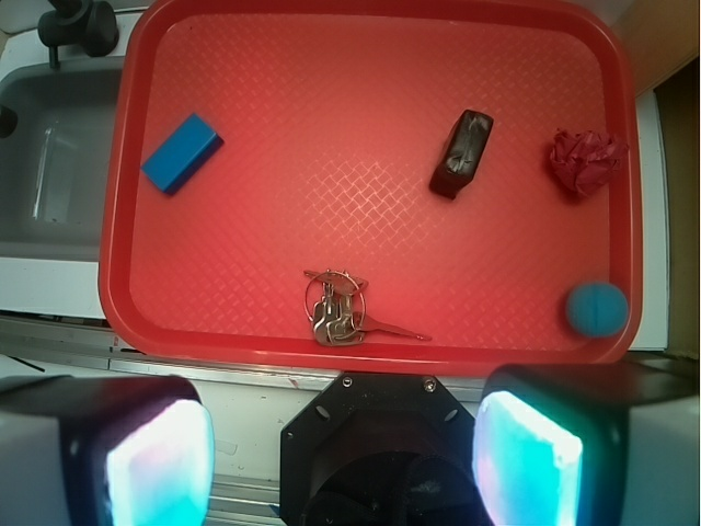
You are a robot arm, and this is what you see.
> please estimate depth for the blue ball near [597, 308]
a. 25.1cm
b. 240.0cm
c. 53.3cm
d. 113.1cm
a.
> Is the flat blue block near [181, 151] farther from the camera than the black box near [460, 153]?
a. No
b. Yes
b.
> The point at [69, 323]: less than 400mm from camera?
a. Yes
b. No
a.
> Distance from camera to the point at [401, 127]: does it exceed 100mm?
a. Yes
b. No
a.
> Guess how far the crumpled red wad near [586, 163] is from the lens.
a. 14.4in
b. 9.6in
b.
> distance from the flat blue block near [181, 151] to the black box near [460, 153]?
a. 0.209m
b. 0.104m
a.
